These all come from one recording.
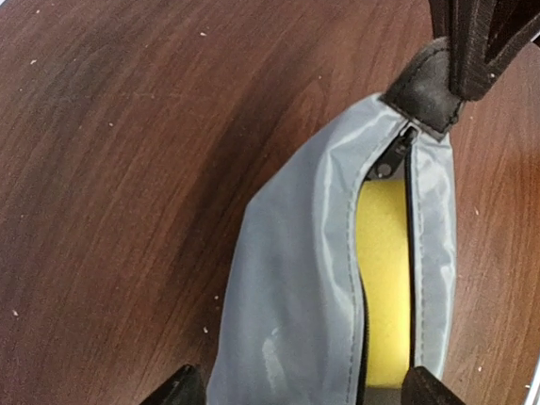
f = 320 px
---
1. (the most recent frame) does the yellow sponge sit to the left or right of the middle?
Right.
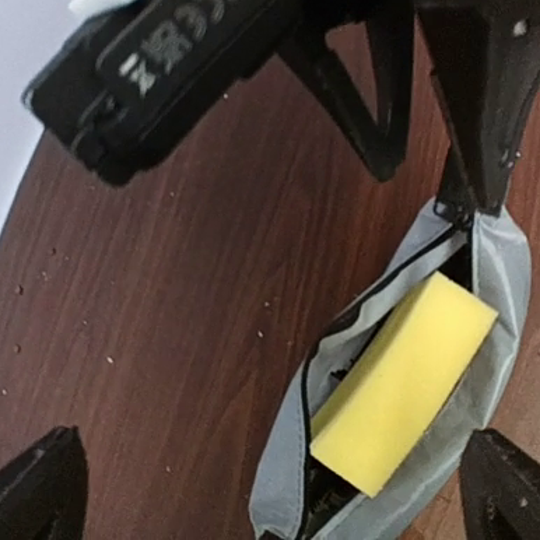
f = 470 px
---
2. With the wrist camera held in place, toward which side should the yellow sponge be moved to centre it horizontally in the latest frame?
Left.
